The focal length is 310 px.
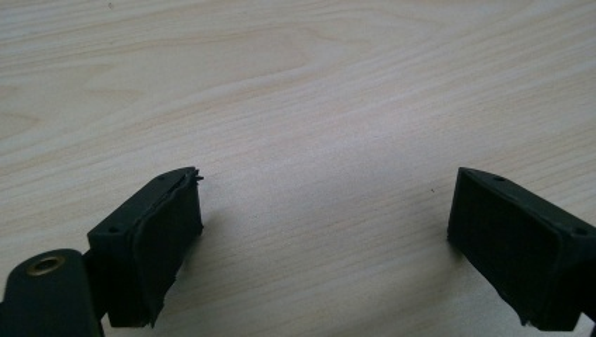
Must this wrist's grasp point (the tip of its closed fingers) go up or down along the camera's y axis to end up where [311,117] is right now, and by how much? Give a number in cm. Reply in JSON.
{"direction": "up", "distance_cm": 2.8}

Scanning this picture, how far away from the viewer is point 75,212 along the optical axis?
0.351 feet

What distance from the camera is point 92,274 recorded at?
62 millimetres

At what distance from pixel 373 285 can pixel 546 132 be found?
0.310 feet

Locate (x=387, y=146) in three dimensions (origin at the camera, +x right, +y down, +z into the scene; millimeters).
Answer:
(34, -9, 118)

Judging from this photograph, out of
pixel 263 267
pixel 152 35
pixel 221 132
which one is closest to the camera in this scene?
pixel 263 267

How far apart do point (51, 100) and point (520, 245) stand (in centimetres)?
17.3

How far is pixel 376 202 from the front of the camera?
0.108 meters

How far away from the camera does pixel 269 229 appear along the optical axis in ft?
0.340

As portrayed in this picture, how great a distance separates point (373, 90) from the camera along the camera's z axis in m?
0.131

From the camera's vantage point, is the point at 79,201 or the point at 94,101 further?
the point at 94,101

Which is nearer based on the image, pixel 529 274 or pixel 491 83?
pixel 529 274

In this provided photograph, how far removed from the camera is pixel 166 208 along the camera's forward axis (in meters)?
0.073

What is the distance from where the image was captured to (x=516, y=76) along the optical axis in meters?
0.134

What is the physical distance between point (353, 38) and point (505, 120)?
0.075 m

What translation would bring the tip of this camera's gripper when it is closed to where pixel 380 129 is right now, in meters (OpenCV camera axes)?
(0.023, -0.023, 0.008)

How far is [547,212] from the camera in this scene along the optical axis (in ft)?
0.205

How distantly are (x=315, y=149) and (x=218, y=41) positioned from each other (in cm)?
7.5

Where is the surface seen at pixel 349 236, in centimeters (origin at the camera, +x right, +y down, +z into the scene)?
(1.7, 2.3, 10.2)

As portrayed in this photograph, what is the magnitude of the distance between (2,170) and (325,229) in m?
0.123

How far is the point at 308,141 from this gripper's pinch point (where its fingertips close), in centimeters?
2.0

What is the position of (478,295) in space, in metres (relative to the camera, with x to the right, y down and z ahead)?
(0.056, 0.039, 0.093)

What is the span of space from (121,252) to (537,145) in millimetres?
143

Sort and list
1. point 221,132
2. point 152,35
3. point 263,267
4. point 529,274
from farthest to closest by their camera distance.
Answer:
1. point 152,35
2. point 221,132
3. point 263,267
4. point 529,274

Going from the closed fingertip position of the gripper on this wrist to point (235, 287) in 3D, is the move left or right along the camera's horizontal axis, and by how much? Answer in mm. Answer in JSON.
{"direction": "left", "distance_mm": 29}

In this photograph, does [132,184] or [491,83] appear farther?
[491,83]

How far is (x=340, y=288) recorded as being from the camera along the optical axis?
0.095m
